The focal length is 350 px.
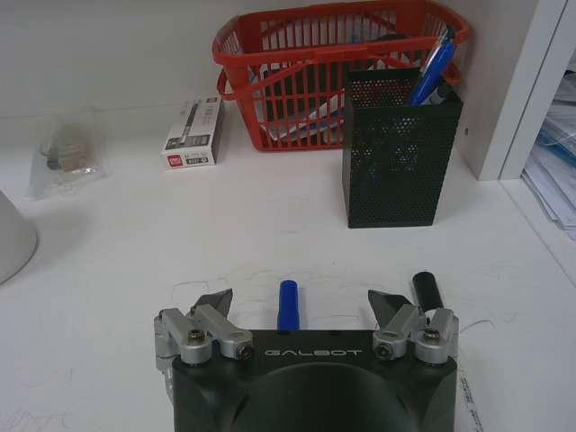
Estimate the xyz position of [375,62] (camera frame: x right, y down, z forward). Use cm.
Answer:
(8.5, -14.4, 32.4)

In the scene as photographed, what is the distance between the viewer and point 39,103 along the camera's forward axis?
54.6cm

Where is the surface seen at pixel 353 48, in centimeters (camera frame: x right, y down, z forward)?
(6.1, -14.9, 30.6)

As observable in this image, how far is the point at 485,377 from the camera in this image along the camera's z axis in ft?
0.663

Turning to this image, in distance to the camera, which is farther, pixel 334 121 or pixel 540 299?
pixel 334 121

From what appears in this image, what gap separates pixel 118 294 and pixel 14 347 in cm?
7.4

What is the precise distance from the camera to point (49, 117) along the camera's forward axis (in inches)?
21.67

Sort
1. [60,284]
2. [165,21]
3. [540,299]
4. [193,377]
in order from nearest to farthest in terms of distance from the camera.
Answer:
[193,377] → [540,299] → [60,284] → [165,21]

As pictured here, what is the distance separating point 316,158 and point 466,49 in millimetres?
183

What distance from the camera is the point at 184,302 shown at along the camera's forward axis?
10.33 inches

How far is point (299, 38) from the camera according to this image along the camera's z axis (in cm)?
46.7

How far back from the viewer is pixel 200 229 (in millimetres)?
323

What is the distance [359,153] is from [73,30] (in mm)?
457

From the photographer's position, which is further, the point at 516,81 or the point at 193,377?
the point at 516,81

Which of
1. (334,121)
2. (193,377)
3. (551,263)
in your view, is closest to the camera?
(193,377)

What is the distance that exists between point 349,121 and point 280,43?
271 mm

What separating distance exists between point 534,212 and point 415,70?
0.518ft

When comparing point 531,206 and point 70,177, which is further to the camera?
point 70,177

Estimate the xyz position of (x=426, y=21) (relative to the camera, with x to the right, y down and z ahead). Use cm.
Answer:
(17.0, -23.4, 41.5)

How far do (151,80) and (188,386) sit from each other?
20.07 inches

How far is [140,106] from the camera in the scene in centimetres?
54.6

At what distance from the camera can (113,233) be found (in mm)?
328

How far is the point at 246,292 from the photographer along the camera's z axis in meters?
0.264
